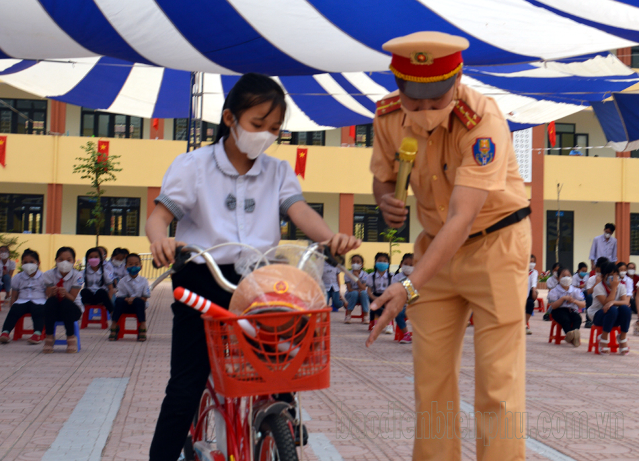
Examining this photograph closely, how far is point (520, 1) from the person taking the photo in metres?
6.25

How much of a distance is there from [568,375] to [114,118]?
65.0 feet

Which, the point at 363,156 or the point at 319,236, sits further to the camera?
the point at 363,156

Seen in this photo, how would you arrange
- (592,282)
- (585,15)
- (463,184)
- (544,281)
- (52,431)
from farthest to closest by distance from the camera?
(544,281)
(592,282)
(585,15)
(52,431)
(463,184)

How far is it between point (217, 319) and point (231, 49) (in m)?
5.35

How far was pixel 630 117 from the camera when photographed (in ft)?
33.0

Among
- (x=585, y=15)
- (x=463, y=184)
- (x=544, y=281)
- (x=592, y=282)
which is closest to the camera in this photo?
(x=463, y=184)

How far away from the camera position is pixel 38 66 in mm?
10516

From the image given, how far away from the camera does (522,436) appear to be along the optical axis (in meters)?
2.67

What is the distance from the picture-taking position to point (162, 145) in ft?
73.2

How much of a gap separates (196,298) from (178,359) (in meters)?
0.65

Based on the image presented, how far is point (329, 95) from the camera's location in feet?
38.8

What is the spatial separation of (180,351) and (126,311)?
22.7 feet

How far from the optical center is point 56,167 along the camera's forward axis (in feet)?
71.8

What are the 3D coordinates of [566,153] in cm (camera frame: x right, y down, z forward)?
(895, -281, 2592)

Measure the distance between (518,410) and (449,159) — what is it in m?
0.98

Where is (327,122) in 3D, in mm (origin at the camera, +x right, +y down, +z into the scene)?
(149, -1902, 12617)

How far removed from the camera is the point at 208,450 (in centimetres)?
266

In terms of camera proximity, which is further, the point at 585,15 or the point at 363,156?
the point at 363,156

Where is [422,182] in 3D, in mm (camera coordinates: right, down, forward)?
(402, -187, 2801)

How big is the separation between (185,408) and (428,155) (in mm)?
1308

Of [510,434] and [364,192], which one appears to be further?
[364,192]

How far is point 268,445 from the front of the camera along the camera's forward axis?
227 cm
